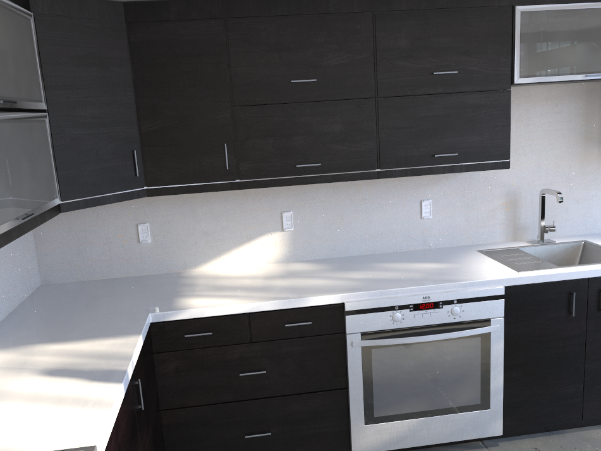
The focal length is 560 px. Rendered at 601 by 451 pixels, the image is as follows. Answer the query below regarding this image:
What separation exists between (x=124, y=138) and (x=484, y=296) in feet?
6.14

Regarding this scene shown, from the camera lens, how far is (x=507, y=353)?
280 centimetres

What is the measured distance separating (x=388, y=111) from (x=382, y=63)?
0.77ft

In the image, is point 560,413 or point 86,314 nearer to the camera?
point 86,314

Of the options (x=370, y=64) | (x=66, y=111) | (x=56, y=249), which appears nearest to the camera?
(x=66, y=111)

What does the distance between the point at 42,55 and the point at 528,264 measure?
250cm

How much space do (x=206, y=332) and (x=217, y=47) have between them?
1.34m

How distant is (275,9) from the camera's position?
267 cm

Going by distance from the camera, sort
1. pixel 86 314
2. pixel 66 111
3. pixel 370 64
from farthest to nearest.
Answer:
pixel 370 64
pixel 86 314
pixel 66 111

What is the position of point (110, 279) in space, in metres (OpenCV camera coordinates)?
(-1.06, 0.30, 3.11)

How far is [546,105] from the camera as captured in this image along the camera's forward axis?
3.29 m

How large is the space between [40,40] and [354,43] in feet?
4.64

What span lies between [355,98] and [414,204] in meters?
0.79

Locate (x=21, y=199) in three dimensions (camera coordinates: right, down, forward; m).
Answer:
(-0.98, -0.09, 1.95)

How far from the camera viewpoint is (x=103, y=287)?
297 centimetres

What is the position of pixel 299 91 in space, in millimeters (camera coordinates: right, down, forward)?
(-3, -659, 2760)

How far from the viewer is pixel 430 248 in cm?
335

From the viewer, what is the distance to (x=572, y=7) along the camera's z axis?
9.37ft

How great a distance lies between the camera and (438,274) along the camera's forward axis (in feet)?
9.29

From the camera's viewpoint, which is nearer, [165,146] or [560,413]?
[165,146]

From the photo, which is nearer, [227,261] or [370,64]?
[370,64]

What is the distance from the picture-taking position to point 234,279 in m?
2.96

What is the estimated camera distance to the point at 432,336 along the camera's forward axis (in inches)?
105
